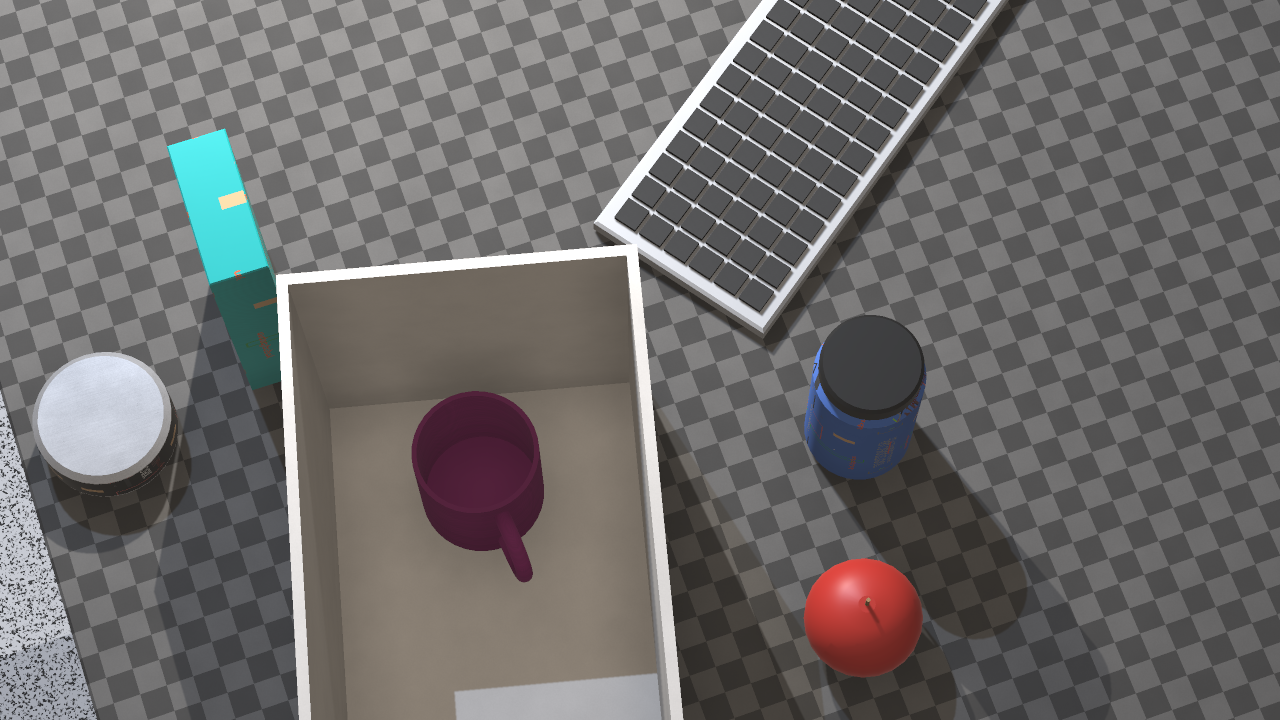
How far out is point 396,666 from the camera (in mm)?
1727

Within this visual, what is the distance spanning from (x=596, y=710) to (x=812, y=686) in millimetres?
131

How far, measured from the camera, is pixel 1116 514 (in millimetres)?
1760

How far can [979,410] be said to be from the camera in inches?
70.18

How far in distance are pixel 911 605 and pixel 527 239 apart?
13.70 inches

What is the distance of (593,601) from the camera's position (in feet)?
5.708

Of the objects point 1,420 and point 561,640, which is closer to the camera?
point 561,640

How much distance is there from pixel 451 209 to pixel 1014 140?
36.5cm

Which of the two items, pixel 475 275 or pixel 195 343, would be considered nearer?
pixel 475 275

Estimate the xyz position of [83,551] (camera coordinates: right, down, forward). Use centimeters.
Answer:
(-34.1, 11.7, 175.5)

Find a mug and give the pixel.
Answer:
(480, 474)

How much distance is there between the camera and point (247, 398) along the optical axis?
1.787 meters

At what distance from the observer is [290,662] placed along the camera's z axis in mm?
1731

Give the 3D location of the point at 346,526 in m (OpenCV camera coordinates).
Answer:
(-0.180, 0.102, 1.756)

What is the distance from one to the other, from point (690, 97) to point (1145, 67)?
0.976 ft

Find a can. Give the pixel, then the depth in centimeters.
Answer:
(105, 424), 174.5 centimeters

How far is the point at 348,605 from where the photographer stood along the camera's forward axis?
1.740 meters

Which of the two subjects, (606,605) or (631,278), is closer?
(631,278)

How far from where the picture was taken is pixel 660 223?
180.7 cm
